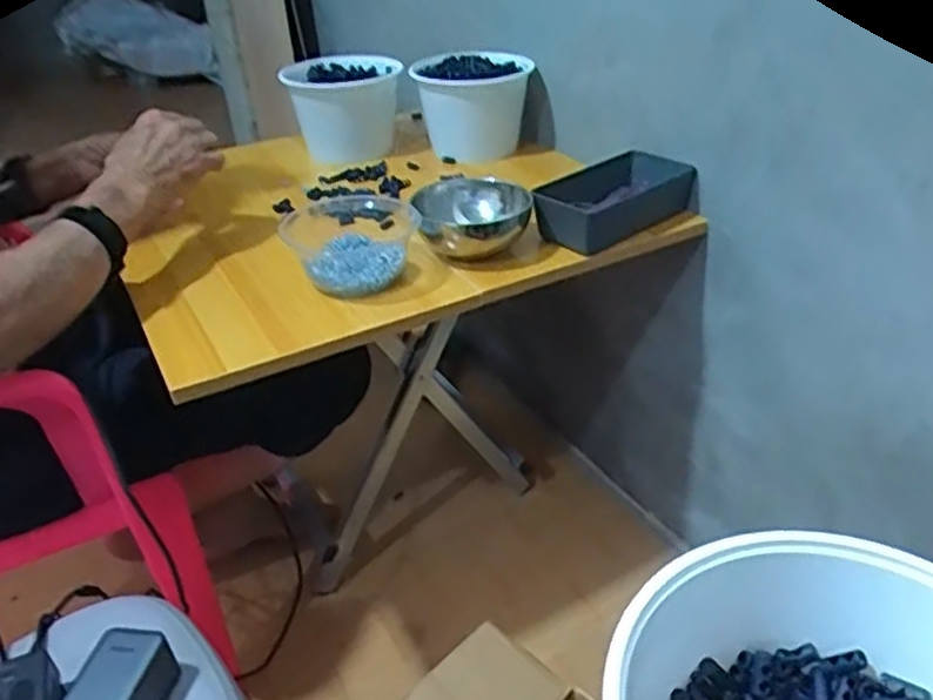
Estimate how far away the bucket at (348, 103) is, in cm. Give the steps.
Endpoints: (277, 71), (402, 71)
Physical size: about 17.4 cm
Size in the image = 402 - 277 = 125 px
Focal length: about 770 px
Distance from the camera = focal length * physical size / size in the image = 770 * 17.4 / 125 = 107.2 cm
